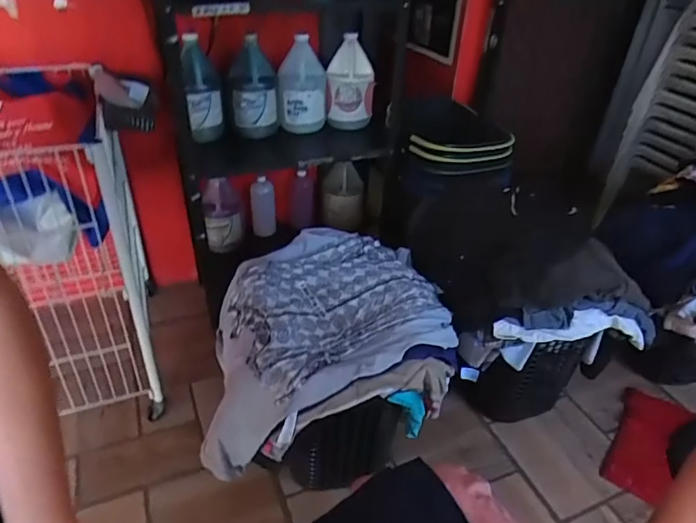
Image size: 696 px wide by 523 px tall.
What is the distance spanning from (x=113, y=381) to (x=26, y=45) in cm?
91.3

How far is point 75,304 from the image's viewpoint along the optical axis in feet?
3.666

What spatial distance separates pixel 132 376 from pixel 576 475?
118.1 cm

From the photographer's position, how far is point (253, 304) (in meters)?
1.121

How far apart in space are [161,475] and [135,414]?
0.686ft

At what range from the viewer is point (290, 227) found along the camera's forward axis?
1.828 meters

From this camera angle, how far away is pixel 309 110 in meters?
1.479

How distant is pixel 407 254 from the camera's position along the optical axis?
4.304 feet

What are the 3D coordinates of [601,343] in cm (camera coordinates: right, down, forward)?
(66.7, 21.6, 131.2)

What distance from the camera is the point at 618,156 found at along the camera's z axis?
76.29 inches

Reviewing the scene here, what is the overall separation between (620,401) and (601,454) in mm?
196

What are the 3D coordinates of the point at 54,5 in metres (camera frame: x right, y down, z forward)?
(-0.748, -0.652, 1.273)

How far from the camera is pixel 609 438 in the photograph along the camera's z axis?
139.2 centimetres

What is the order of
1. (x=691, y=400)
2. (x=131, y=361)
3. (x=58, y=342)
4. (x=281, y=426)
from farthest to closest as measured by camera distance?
(x=691, y=400) > (x=131, y=361) > (x=58, y=342) > (x=281, y=426)

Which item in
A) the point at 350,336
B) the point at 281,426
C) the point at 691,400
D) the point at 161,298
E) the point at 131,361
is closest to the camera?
the point at 281,426

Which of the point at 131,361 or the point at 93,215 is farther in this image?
the point at 131,361

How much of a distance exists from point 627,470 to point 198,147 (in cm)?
139.7

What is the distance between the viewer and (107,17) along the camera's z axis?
1.357 m

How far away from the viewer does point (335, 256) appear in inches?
48.92

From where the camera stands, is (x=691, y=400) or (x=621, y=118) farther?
(x=621, y=118)

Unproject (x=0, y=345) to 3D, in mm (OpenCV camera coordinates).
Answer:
(-276, 66, 396)

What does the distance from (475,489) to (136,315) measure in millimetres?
865

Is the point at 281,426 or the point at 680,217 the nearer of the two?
the point at 281,426
